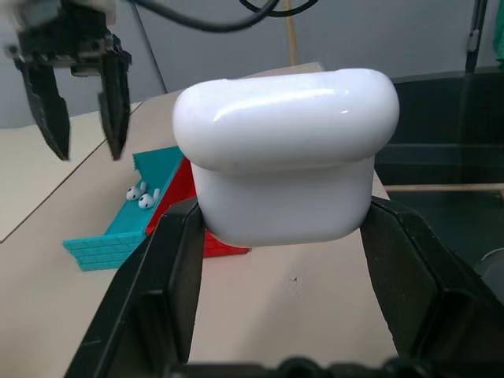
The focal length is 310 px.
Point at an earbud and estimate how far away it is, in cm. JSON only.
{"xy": [134, 193], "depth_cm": 32.2}
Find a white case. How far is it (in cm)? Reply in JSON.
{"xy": [280, 149], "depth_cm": 6.7}
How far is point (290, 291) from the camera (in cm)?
18.7
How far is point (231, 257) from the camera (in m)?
0.224
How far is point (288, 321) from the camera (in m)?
0.171
